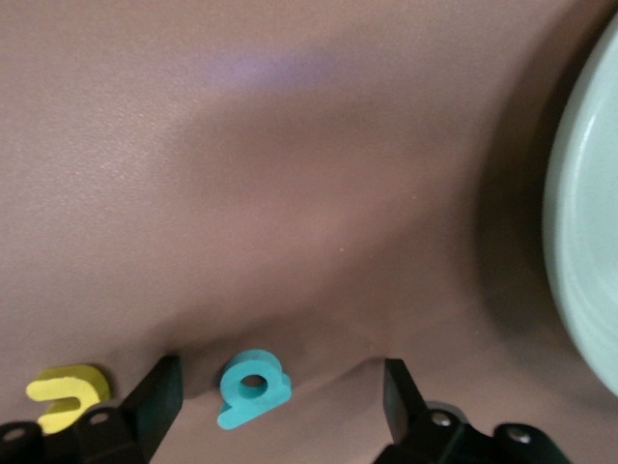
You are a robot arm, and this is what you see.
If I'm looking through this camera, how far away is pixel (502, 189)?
137 millimetres
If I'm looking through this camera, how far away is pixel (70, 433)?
107 millimetres
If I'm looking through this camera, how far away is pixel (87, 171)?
124 millimetres
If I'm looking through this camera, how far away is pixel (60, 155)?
122 millimetres
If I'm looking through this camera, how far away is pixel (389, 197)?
135 millimetres
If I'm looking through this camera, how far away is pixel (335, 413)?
156 millimetres
